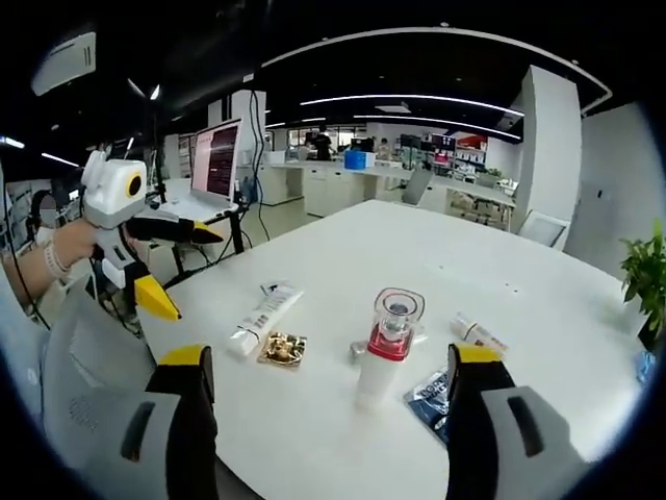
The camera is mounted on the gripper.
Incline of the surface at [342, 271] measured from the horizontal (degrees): 0
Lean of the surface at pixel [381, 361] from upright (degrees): 4
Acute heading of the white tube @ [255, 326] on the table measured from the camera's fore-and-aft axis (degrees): 19
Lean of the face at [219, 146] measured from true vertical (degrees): 11
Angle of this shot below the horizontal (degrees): 26
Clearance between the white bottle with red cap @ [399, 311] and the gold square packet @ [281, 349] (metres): 0.097
